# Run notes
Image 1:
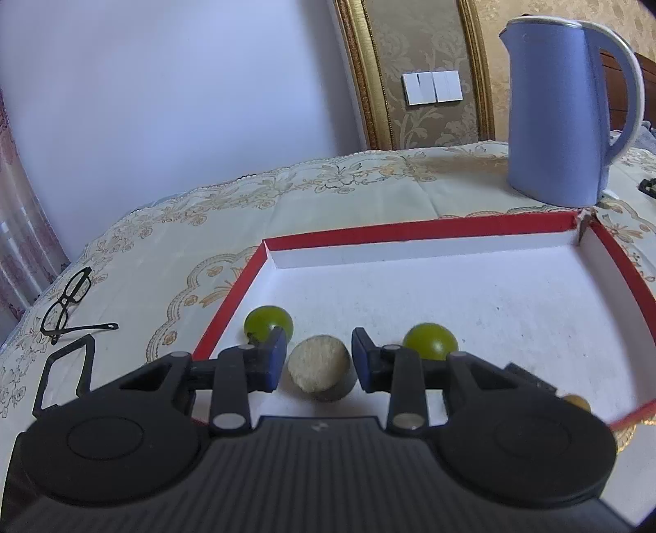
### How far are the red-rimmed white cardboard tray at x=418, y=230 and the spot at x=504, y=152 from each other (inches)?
14.2 inches

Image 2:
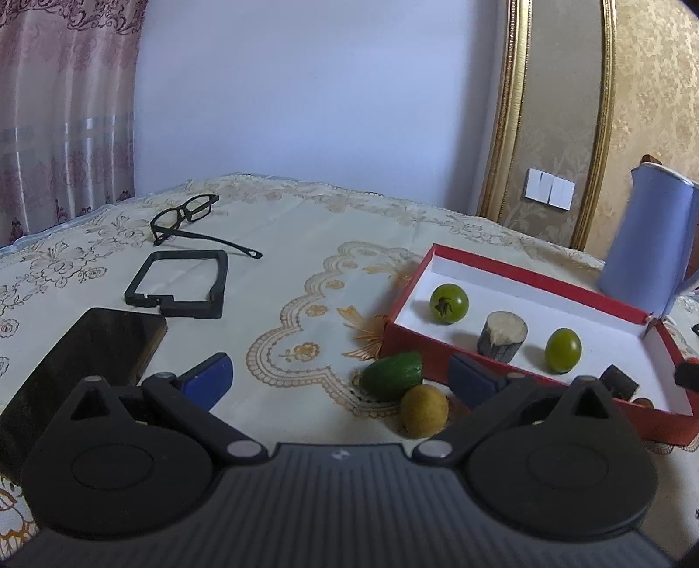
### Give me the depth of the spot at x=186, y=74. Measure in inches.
34.0 inches

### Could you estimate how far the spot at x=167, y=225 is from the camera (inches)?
15.5 inches

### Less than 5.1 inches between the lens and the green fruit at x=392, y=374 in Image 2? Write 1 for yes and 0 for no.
0

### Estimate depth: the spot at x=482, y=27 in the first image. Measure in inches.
24.2 inches

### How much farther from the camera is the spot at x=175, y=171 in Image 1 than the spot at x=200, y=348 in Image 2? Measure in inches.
25.4 inches

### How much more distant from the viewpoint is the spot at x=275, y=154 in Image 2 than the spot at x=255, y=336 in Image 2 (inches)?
28.7 inches

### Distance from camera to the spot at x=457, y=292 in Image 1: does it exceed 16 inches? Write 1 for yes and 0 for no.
0

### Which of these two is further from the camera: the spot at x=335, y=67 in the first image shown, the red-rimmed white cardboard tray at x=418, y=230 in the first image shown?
the spot at x=335, y=67 in the first image shown

